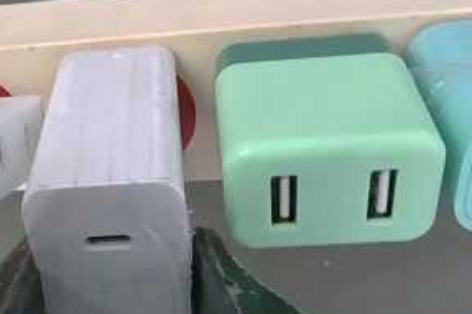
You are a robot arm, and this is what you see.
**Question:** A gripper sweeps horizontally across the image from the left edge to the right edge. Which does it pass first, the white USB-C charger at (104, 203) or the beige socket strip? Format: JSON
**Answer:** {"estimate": "the beige socket strip"}

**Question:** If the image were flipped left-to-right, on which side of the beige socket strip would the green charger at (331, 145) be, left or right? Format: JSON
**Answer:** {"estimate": "left"}

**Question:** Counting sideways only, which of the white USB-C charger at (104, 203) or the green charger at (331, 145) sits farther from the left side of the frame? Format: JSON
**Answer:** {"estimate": "the green charger"}

